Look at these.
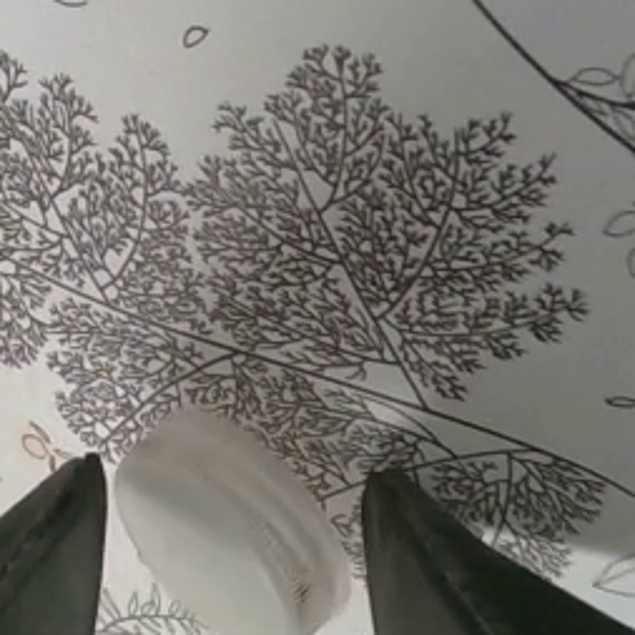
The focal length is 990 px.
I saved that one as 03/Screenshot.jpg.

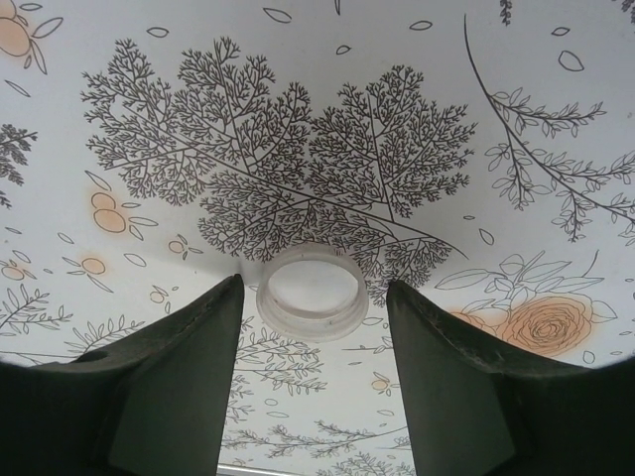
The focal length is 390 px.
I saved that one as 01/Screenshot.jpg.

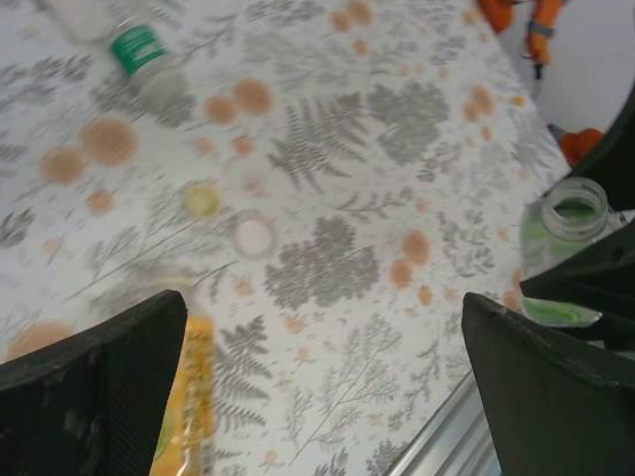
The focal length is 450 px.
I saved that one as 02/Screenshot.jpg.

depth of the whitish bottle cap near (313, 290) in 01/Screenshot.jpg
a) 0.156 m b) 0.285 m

a

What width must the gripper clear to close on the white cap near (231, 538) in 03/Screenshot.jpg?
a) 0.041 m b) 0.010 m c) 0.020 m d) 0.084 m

a

